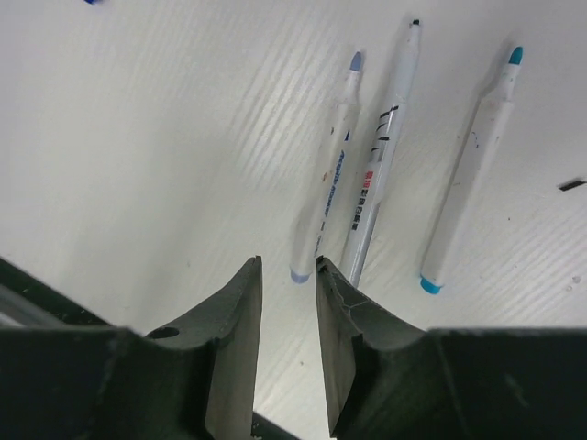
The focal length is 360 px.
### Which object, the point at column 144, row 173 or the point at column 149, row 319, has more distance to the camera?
the point at column 149, row 319

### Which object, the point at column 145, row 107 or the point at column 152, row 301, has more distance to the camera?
the point at column 152, row 301

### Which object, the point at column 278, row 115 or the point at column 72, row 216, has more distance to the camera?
the point at column 72, row 216

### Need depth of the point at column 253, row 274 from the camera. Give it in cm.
about 12 cm

